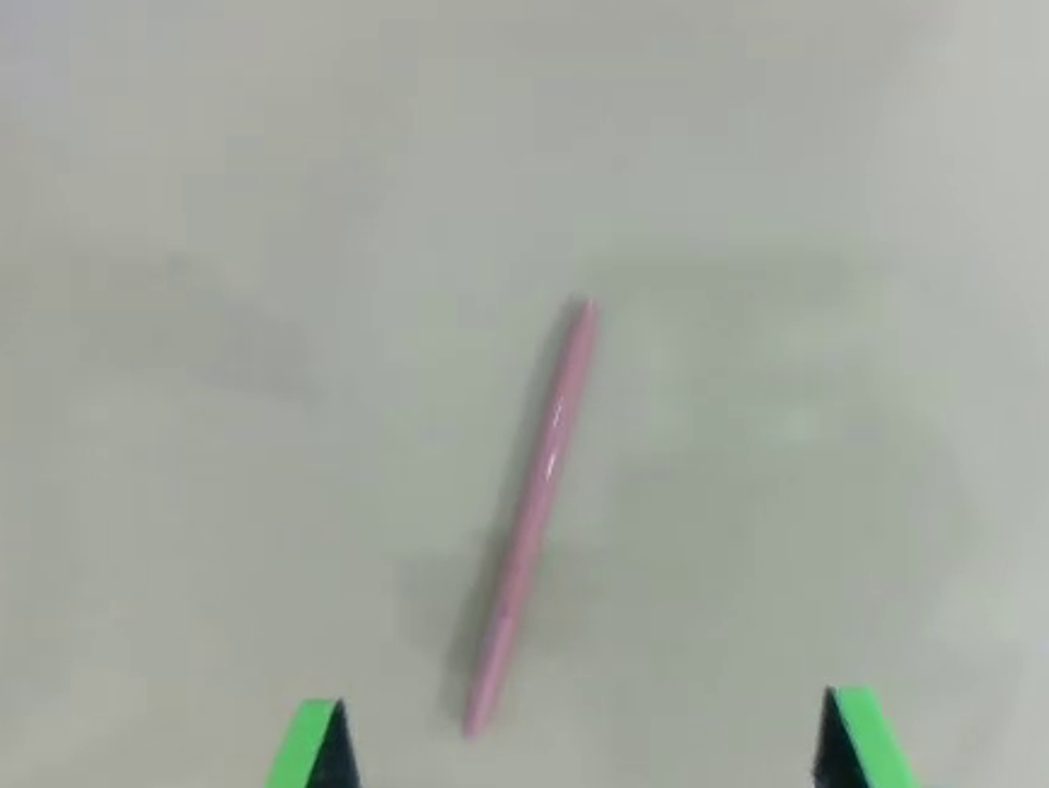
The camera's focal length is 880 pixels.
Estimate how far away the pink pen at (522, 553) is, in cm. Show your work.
Actual size: about 14.0 cm
Edge pixels: (477, 730), (588, 300)
Size in pixels = sqrt((588 - 477)^2 + (730 - 300)^2) = 444 px
Depth = focal length * actual size / size in pixels = 880 * 14.0 / 444 = 27.7 cm
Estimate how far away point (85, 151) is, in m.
0.237
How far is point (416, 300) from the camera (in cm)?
25.7
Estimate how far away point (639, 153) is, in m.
0.256
